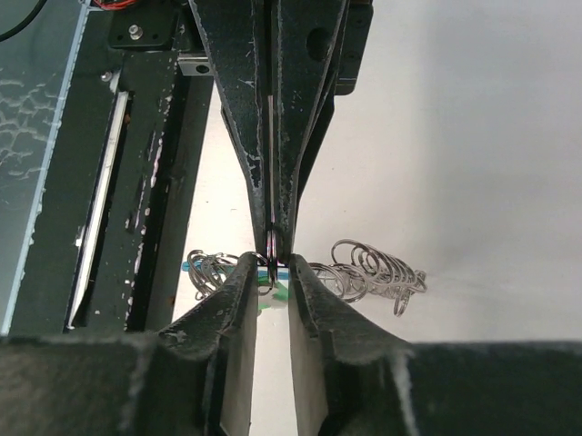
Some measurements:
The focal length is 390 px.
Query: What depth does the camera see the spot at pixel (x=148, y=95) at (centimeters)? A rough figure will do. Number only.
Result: 38
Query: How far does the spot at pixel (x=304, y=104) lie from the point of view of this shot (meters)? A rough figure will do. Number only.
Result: 0.12
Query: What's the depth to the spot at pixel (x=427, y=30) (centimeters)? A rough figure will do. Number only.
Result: 34
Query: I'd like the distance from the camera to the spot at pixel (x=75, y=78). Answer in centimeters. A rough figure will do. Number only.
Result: 39
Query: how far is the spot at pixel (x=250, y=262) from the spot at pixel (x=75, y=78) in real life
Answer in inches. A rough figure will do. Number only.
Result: 15
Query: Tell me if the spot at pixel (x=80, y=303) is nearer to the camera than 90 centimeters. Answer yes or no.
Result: yes
